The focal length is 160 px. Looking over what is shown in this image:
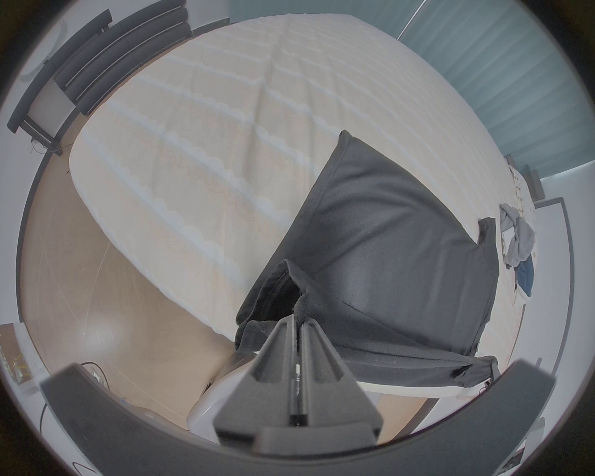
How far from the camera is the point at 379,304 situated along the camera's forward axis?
0.597 ft

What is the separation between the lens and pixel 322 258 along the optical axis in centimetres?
17.0

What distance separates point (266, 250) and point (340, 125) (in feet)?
0.70

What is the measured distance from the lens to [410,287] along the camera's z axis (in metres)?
0.19

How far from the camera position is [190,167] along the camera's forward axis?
0.16m

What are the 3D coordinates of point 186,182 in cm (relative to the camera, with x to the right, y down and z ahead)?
(-12.6, -6.4, 15.7)

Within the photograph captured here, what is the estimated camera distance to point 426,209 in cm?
21.4

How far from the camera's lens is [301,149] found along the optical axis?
19.0cm

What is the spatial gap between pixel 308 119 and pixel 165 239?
242mm

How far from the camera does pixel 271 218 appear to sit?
17.4 centimetres

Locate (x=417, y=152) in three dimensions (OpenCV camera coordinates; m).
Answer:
(0.230, -0.161, 0.237)

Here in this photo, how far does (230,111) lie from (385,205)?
249 mm

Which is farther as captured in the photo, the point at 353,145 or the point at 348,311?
the point at 353,145

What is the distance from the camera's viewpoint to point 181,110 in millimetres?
164

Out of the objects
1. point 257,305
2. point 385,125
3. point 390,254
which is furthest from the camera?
point 385,125

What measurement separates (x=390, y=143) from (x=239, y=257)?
0.29 meters

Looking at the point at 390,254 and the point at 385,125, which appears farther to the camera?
the point at 385,125

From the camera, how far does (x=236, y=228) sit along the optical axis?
0.534 ft

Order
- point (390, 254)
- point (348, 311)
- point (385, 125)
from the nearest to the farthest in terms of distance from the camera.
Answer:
1. point (348, 311)
2. point (390, 254)
3. point (385, 125)

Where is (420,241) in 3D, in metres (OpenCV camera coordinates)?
(0.186, 0.005, 0.205)

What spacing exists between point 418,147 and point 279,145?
0.27 metres

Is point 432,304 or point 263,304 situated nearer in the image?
point 263,304

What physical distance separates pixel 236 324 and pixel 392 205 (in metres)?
0.24
